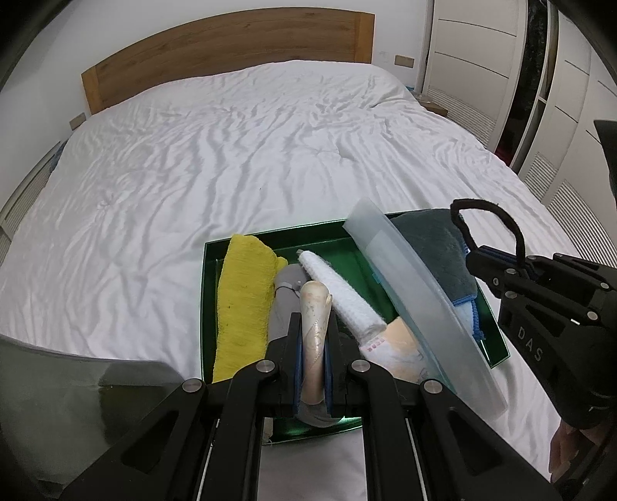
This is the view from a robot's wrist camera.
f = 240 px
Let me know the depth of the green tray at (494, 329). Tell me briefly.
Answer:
Somewhere near 19.4 centimeters.
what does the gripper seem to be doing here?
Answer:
picking up or placing a rolled item
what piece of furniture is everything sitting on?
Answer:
a bed with white bedding
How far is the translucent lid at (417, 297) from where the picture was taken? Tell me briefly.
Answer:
I'd say 19.7 centimeters.
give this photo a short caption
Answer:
robot gripper over a tray of rolled cloths
